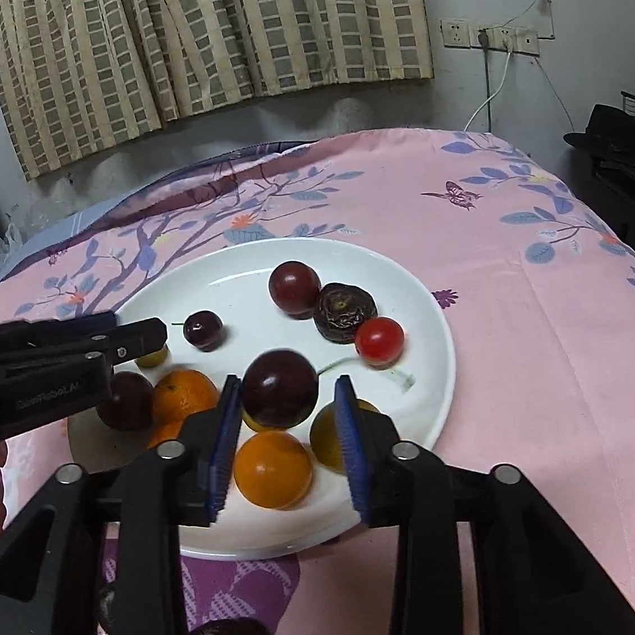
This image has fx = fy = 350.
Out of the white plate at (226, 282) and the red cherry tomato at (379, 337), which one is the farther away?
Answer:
The white plate
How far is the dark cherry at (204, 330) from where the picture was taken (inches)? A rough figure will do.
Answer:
10 in
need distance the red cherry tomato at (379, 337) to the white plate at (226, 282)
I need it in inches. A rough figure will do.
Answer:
6 in
